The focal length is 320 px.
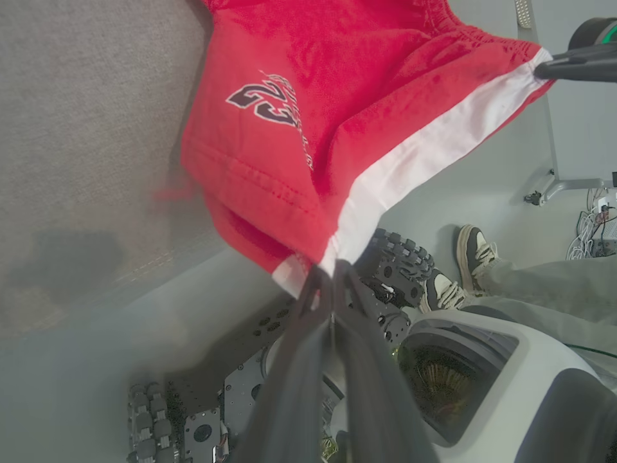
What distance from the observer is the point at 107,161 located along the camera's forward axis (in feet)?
0.672

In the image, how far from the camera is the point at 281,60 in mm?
235

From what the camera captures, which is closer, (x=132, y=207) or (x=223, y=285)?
(x=132, y=207)

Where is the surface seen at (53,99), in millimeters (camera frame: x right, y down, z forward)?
(-143, -74, 181)

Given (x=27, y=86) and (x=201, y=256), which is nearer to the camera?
(x=27, y=86)

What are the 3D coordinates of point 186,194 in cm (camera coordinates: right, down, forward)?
(-9.0, -2.7, 24.0)

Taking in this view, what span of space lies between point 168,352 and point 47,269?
10.6 centimetres

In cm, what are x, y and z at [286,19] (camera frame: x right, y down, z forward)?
(-1.8, -16.3, 24.0)

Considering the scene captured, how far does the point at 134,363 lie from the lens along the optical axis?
24.7cm

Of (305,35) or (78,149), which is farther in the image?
(305,35)

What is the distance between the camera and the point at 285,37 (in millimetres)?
240

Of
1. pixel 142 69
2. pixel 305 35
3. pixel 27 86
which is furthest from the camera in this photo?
pixel 305 35

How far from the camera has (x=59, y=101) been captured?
0.601ft

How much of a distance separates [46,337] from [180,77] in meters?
0.190

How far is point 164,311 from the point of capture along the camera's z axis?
25.3 centimetres

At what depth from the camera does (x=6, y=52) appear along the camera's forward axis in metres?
0.165

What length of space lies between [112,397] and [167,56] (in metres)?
0.244

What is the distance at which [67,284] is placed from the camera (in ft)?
0.687

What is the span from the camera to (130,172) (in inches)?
8.44

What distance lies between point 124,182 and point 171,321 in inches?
4.40

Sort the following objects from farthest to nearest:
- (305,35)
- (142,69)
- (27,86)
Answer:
(305,35) > (142,69) > (27,86)

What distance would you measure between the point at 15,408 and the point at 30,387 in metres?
0.015

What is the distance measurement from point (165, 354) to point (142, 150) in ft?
0.515
